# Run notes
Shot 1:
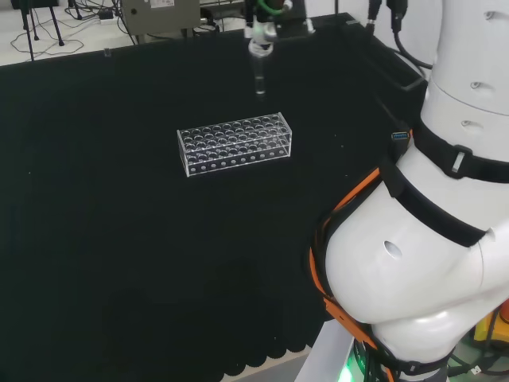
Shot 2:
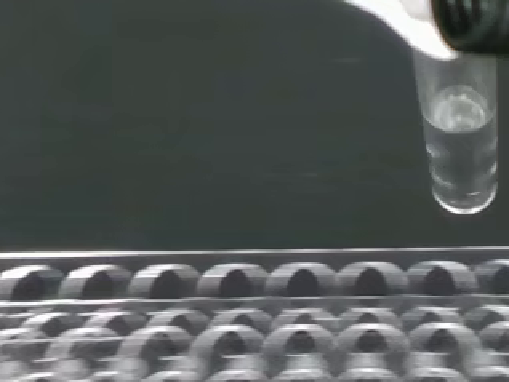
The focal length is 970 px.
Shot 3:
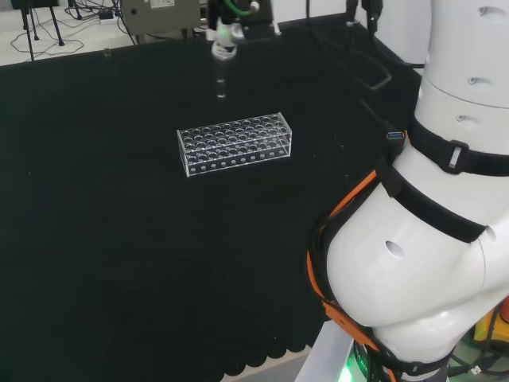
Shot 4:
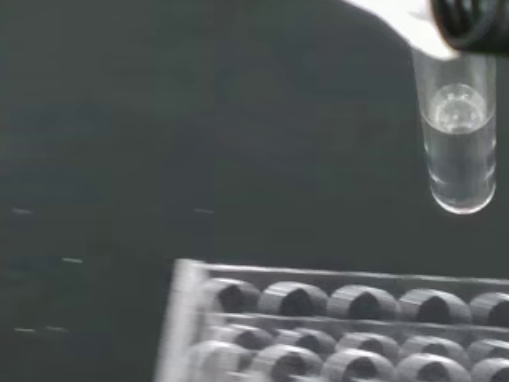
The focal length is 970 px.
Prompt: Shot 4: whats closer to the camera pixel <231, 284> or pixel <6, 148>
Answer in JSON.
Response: {"estimate": "pixel <231, 284>"}

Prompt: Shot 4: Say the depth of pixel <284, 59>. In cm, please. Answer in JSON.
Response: {"estimate_cm": 57.5}

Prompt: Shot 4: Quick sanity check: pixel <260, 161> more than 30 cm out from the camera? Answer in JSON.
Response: {"estimate": true}

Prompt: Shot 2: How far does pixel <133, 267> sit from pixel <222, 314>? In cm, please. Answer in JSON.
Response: {"estimate_cm": 5.2}

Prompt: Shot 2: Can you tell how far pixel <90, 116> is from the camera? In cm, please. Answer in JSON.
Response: {"estimate_cm": 55.0}

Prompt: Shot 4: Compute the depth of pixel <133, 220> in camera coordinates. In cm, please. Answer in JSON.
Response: {"estimate_cm": 52.0}

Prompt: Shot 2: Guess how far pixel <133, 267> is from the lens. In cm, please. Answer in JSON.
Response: {"estimate_cm": 48.9}

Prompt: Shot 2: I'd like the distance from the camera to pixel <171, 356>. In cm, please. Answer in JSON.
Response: {"estimate_cm": 45.9}

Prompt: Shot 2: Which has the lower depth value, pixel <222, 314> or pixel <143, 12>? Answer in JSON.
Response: {"estimate": "pixel <222, 314>"}

